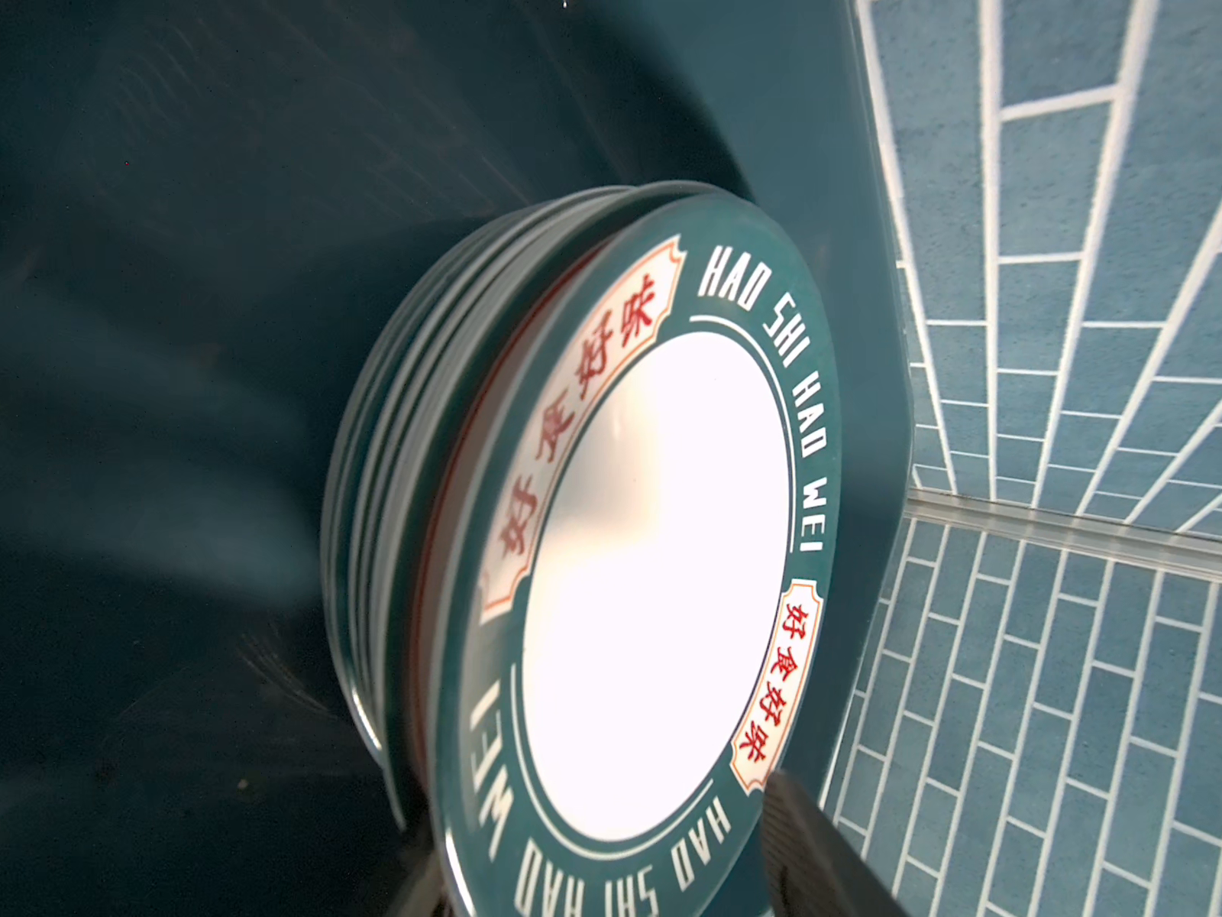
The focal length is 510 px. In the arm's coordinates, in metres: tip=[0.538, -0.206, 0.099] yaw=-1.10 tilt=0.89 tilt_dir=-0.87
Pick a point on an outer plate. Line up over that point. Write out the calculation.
Outer plate: pixel (508, 838)
Spot straight below the gripper: (551, 759)
Error right in the image ≈ -0.016 m
Error up in the image ≈ -0.002 m
Image right, in the arm's axes = (cos(yaw), sin(yaw)) = (cos(-1.10), sin(-1.10)) = (0.454, -0.891)
Image up, in the arm's axes = (-sin(yaw), cos(yaw)) = (0.891, 0.454)
Move = error right × image right + error up × image up = -0.016 × (0.454, -0.891) + (-0.002) × (0.891, 0.454) = (-0.009, 0.013) m
Goal = tip + move = (0.538, -0.206) + (-0.009, 0.013) = (0.529, -0.193) m
Length of the move = √((-0.009)² + 0.013²) = 0.016 m
Lined up before moving (within 0.02 m)? 0.016 < 0.02, so yes
